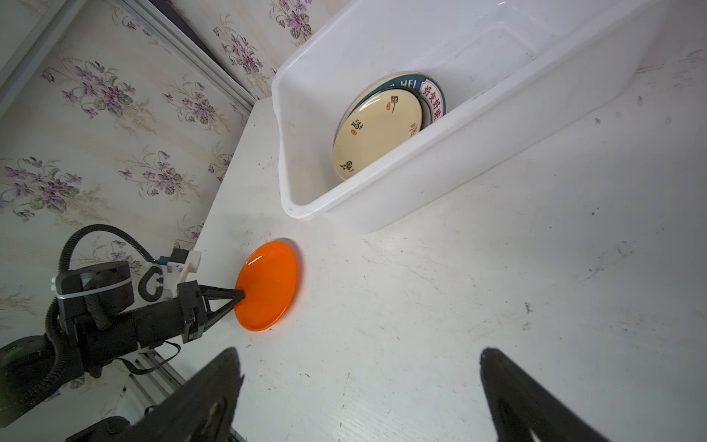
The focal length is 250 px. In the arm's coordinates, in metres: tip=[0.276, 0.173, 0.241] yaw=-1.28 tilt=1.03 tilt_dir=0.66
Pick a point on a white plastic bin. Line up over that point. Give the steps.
White plastic bin: pixel (382, 203)
Where the gripper would land: (464, 352)
Offset right in the picture ≈ -0.054 m
Offset up in the picture ≈ 0.157 m
Picture right, in the arm's axes = (cos(yaw), sin(yaw)) = (cos(-1.28), sin(-1.28)) = (0.287, -0.958)
Picture up, in the arm's axes = (-sin(yaw), cos(yaw)) = (0.958, 0.287)
Move = offset right × picture right + offset up × picture up = -0.054 × (0.287, -0.958) + 0.157 × (0.958, 0.287) = (0.135, 0.097) m
Goal = tip + move = (0.276, 0.173) + (0.135, 0.097) = (0.411, 0.270) m
Distance to move = √(0.135² + 0.097²) = 0.166 m
Lined up already (within 0.02 m)? 0.166 ≥ 0.02, so no
